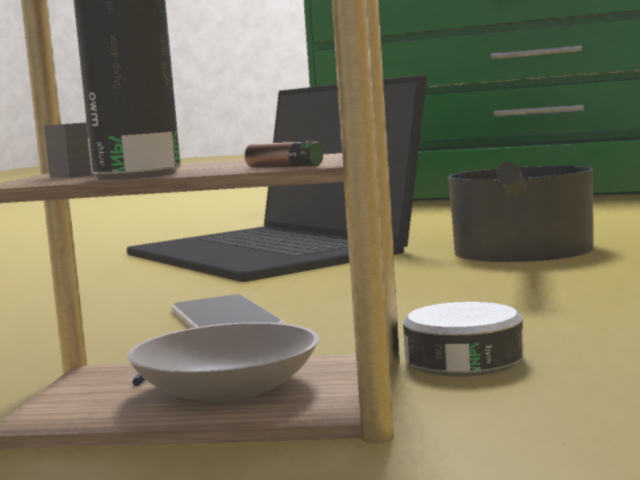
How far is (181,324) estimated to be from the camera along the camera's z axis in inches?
33.91

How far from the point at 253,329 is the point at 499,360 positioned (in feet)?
0.57

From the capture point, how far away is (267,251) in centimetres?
119.3

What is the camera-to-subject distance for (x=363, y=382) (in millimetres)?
520

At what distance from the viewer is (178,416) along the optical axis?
0.57 m

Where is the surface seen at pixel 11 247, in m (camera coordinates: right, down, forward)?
(-0.502, 0.012, 1.519)

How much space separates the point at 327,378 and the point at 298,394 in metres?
0.04

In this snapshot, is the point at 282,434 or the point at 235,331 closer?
the point at 282,434

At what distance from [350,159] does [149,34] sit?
0.459 ft

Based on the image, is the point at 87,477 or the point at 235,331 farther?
the point at 235,331

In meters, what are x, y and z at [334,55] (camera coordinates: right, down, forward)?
(0.028, -0.354, 1.791)

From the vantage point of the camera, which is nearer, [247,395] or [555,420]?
[555,420]

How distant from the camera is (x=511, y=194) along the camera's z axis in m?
1.00

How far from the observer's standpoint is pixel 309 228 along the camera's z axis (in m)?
1.35

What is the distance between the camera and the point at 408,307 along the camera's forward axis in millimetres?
864

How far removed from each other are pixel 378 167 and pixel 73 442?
0.27 meters

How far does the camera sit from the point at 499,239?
1061mm
